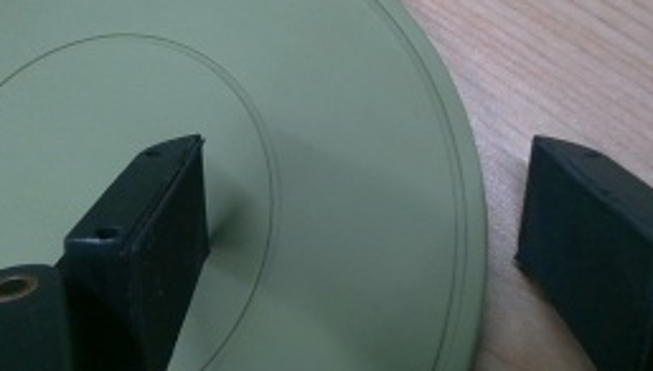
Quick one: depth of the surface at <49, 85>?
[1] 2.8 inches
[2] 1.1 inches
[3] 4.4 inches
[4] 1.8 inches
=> 3
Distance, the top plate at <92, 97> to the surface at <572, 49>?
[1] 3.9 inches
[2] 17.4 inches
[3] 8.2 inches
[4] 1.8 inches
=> 1
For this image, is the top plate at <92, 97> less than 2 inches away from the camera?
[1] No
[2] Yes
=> 1
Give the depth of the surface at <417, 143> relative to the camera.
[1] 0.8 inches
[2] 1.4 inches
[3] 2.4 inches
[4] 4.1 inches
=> 4
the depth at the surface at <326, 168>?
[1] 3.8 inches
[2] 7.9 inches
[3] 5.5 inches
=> 1
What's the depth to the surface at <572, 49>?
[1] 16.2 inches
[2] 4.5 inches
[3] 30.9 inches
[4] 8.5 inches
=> 2
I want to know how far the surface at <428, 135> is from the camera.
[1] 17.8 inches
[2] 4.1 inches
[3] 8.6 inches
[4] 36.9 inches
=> 2
